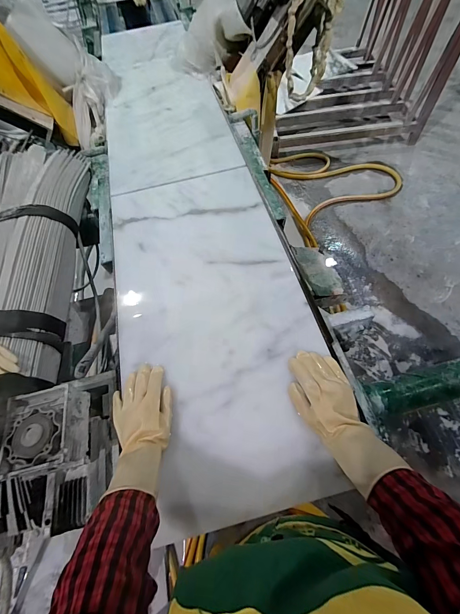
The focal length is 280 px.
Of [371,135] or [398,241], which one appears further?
[371,135]

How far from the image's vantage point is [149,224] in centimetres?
83.9

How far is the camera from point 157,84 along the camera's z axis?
1240 millimetres

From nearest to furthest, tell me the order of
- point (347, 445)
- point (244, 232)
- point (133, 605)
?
1. point (133, 605)
2. point (347, 445)
3. point (244, 232)

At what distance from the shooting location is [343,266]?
64.18 inches

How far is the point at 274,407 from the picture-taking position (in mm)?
553

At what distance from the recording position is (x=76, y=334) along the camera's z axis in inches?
43.60

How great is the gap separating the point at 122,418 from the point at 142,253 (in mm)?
429

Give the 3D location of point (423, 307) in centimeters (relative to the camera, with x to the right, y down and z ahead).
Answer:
(101.4, 0.4, 146.8)

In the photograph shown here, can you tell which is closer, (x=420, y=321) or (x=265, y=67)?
(x=265, y=67)

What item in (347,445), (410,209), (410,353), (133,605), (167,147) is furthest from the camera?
(410,209)

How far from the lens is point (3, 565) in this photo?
3.464 feet

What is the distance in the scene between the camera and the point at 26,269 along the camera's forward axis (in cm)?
86.3

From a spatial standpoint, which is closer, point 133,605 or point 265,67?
point 133,605

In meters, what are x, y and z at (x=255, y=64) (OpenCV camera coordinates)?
(0.100, -0.952, 1.102)

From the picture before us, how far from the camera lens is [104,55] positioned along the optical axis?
1.434m

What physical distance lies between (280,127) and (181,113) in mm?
1425

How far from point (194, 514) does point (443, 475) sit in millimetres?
1145

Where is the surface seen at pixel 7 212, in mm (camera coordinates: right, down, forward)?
(-725, -309, 922)

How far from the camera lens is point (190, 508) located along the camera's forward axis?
490 millimetres

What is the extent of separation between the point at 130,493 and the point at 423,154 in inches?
100.14

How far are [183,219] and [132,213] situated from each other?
0.163 m

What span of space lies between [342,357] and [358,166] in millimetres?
1865
